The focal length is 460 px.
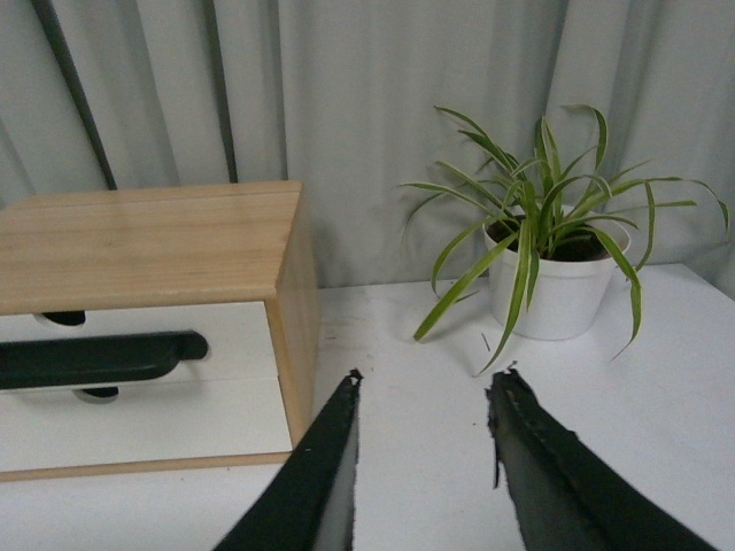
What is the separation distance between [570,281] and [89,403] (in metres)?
0.513

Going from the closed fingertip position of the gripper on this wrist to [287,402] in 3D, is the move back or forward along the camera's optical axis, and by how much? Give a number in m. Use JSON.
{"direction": "forward", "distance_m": 0.313}

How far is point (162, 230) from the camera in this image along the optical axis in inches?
17.89

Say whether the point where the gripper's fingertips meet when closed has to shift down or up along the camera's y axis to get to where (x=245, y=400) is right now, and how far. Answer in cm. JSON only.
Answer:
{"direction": "down", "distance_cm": 8.4}

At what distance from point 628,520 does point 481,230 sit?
2.065 feet

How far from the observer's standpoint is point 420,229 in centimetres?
67.6

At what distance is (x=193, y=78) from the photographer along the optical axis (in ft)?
1.733

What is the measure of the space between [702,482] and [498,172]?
42.0 centimetres

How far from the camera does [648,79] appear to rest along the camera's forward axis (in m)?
0.555

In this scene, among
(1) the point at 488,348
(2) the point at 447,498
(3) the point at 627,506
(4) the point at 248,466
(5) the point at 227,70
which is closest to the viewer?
(3) the point at 627,506

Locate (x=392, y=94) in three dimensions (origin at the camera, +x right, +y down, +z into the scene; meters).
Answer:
(0.030, -0.234, 0.572)

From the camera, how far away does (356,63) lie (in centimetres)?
55.0

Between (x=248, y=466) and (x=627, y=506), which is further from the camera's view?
(x=248, y=466)

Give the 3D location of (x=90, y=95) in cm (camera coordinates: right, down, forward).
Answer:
(-33.5, -22.4, 54.6)

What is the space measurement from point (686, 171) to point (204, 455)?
695mm

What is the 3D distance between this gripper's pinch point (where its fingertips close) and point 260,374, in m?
0.315

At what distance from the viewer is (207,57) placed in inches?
20.82

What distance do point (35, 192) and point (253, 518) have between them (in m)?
0.717

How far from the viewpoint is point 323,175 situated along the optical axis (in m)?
0.625

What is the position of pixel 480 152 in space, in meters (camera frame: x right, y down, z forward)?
(0.152, -0.175, 0.618)

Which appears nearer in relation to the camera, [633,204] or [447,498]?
[447,498]

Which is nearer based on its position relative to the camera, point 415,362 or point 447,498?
point 447,498

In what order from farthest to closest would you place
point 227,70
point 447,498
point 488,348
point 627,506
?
point 488,348
point 227,70
point 447,498
point 627,506

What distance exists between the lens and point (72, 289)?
1.176 feet

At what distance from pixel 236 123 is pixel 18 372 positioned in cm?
36.4

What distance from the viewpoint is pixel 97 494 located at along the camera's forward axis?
0.437 meters

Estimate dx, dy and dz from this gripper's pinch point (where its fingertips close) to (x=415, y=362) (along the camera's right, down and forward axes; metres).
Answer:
(0.052, 0.080, 0.480)
